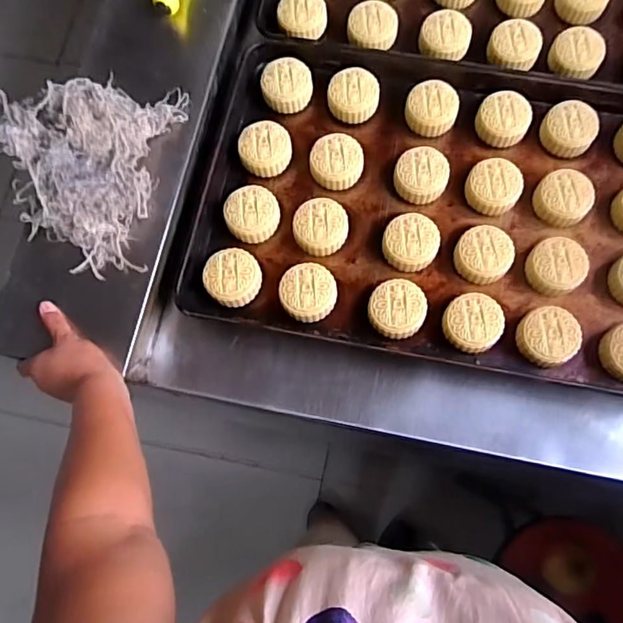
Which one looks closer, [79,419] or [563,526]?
[79,419]

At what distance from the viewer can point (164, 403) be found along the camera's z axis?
1338mm

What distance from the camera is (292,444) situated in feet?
4.570

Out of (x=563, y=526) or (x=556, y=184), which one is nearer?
(x=556, y=184)

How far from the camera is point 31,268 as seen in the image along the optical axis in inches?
24.33

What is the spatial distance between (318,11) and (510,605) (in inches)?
28.75

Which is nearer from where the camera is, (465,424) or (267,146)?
(465,424)

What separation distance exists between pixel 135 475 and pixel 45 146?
40.9 cm

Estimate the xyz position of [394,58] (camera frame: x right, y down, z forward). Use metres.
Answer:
(0.110, -0.329, 0.674)

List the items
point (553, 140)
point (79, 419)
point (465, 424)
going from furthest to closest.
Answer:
point (553, 140)
point (465, 424)
point (79, 419)

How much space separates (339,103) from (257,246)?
8.59 inches

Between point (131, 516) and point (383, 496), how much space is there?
43.12 inches

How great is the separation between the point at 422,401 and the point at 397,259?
0.560 ft

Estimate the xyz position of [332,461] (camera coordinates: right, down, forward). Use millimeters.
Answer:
(61, 430, 1386)

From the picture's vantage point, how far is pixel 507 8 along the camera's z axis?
2.341 ft

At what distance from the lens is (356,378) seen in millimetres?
596

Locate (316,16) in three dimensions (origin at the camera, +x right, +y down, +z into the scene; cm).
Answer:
(0.9, -39.8, 70.9)

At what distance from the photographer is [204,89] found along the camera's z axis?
0.669 metres

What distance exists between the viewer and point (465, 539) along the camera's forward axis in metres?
1.263

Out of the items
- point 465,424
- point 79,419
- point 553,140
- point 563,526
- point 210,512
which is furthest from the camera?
point 210,512

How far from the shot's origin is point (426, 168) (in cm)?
62.0

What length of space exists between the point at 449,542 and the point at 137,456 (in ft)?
3.583

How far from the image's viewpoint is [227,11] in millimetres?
713
